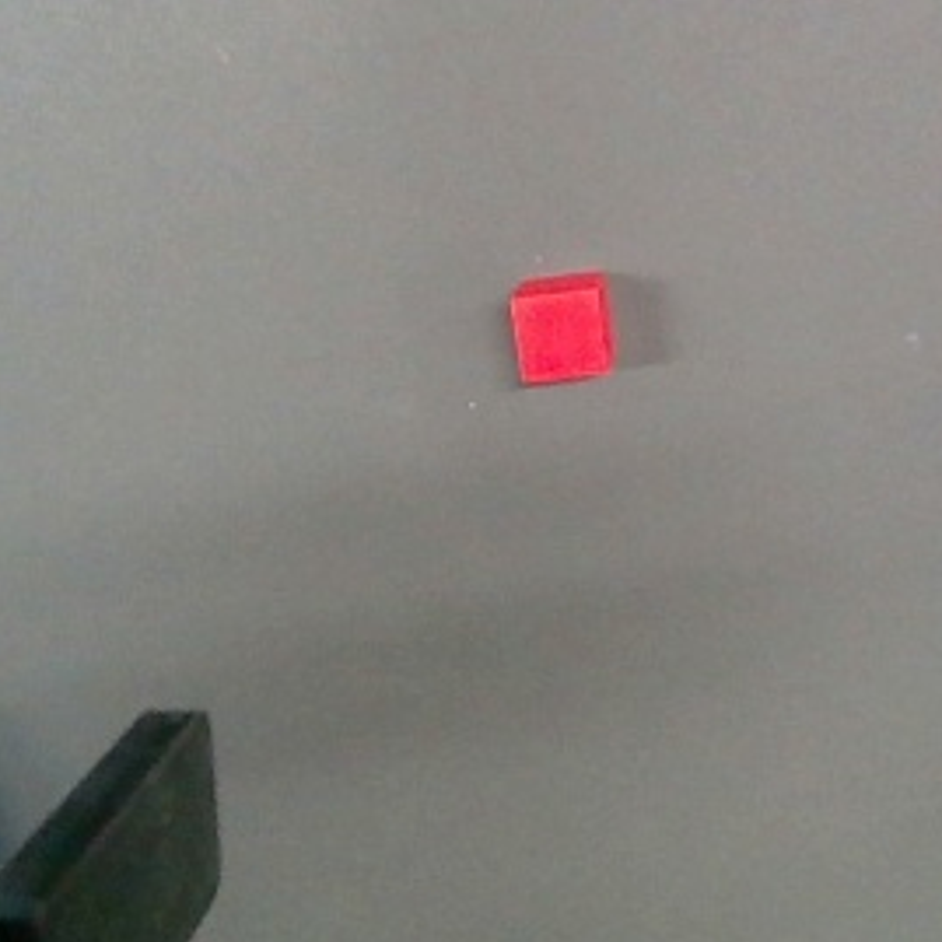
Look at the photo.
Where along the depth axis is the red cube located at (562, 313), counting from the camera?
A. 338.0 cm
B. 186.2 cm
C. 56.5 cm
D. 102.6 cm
C. 56.5 cm
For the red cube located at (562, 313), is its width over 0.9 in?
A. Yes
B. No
A. Yes
